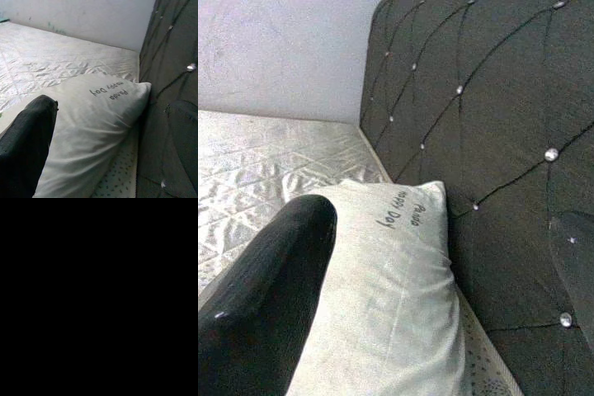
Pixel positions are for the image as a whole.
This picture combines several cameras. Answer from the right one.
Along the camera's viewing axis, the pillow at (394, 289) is 40.9 cm out.
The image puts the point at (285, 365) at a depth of 7.3 cm.
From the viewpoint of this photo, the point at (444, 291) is 45.5 cm away.
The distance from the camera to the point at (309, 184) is 92.2 cm.
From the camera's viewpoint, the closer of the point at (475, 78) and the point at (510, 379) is the point at (510, 379).
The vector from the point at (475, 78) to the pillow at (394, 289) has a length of 41.2 cm.
